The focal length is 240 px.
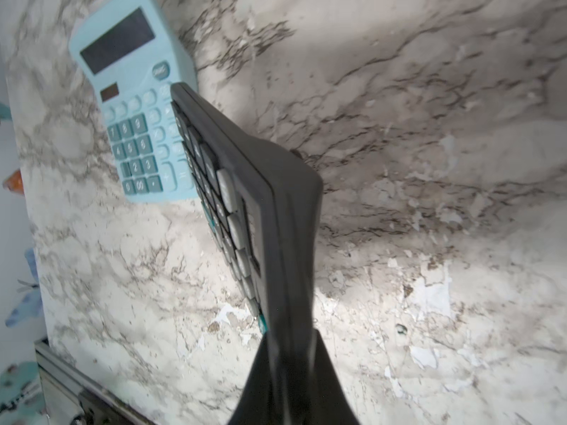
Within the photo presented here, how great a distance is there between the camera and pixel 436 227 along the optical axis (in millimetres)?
134

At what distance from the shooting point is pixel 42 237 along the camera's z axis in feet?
1.360

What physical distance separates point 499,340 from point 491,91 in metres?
0.121

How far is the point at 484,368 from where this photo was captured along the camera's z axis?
13.2cm

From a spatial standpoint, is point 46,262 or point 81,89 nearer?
point 81,89

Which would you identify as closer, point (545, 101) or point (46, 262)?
point (545, 101)

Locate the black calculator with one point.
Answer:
(259, 191)

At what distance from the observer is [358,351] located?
0.166 m

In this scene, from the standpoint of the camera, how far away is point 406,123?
0.135 meters

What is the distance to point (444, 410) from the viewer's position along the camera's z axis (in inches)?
5.67

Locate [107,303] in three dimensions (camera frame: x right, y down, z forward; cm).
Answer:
(-24.2, 11.7, 33.0)

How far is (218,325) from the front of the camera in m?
0.228

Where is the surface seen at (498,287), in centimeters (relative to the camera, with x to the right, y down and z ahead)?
(11.3, 3.7, 12.4)

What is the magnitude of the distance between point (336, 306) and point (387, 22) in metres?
0.168

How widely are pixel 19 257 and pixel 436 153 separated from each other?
2.334ft

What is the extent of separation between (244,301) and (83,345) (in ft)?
1.189

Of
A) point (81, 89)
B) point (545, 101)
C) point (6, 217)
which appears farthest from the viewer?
point (6, 217)

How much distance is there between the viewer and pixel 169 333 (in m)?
0.267
